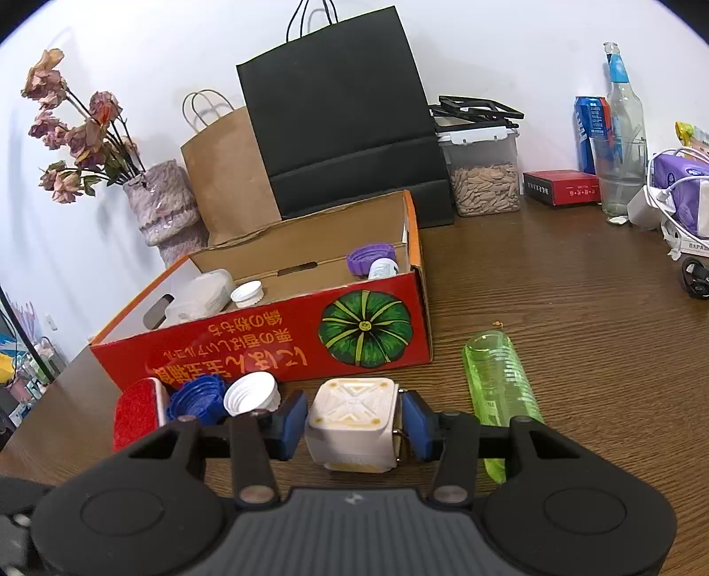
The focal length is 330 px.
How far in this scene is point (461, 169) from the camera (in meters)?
0.398

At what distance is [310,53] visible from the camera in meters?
0.332

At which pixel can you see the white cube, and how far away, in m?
(352, 421), 0.126 m

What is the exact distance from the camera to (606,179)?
30.9cm

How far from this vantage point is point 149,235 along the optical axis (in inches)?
21.22

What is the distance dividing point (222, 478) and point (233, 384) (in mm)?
76

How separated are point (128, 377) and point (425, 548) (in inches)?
12.92

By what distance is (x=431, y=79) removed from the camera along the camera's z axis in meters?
0.407

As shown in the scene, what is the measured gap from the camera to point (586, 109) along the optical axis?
1.073 feet

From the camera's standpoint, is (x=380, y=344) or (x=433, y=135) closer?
(x=380, y=344)

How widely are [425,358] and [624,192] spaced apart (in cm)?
35.4

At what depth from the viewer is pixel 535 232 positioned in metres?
0.337

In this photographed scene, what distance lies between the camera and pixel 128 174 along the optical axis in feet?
1.608

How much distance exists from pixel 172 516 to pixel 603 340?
0.789ft

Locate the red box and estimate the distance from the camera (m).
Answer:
(266, 341), 0.215 m

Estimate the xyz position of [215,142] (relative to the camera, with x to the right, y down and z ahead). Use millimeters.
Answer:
(-249, -313, 481)

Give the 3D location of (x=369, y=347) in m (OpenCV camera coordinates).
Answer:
(0.008, 0.017, 0.209)

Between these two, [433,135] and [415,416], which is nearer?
[415,416]

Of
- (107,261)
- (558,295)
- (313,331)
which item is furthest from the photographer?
(107,261)
